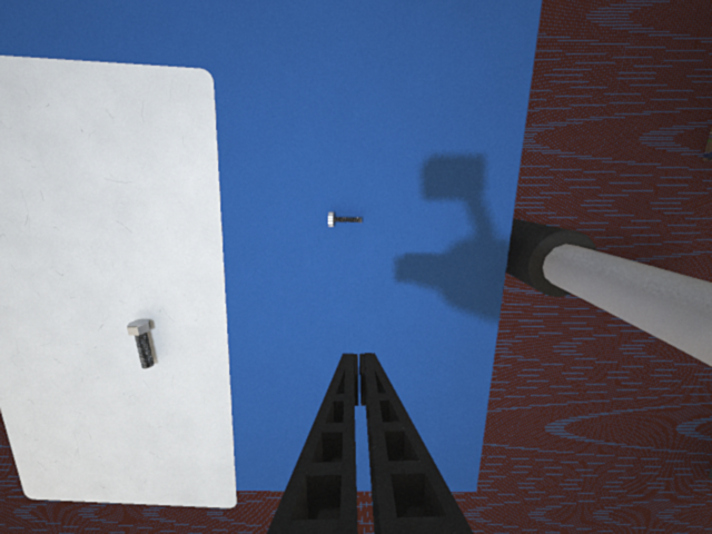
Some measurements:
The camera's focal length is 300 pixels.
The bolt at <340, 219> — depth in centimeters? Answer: 38.9
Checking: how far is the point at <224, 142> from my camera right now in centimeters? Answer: 37.7
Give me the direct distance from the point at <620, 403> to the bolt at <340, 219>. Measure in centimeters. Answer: 196.3
